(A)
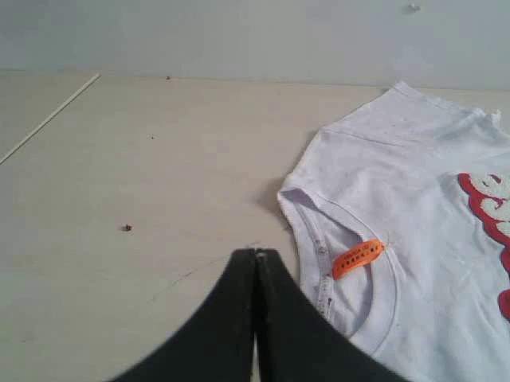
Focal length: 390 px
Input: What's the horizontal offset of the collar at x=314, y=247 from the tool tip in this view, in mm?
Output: right: 54
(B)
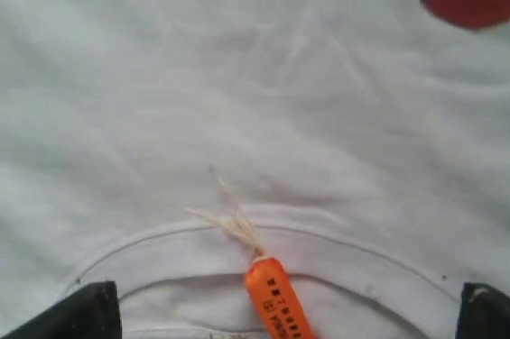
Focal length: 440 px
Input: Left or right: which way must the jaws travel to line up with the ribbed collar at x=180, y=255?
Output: left
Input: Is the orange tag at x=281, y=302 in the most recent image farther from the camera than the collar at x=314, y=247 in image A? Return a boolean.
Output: false
